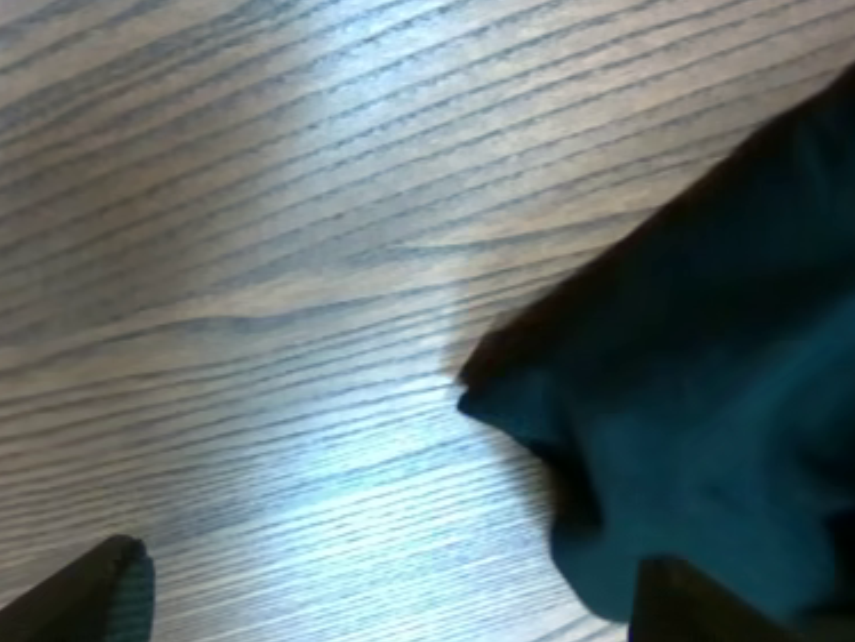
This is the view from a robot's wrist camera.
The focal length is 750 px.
The left/right displacement of the garment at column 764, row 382 relative to the tool tip is 121 mm right.
The remaining forward travel before the fingers are even with the garment is 139 mm.
